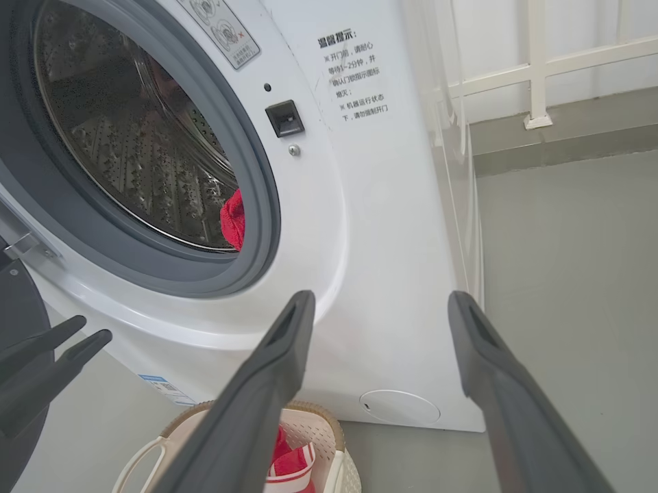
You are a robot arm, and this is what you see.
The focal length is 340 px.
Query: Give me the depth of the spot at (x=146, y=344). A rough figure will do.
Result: about 490 mm
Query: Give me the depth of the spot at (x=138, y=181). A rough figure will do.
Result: about 571 mm
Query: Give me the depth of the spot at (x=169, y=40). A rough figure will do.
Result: about 214 mm
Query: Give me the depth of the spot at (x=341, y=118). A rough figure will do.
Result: about 194 mm
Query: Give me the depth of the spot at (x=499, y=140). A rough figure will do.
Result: about 870 mm
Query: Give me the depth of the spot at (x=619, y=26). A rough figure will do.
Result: about 693 mm
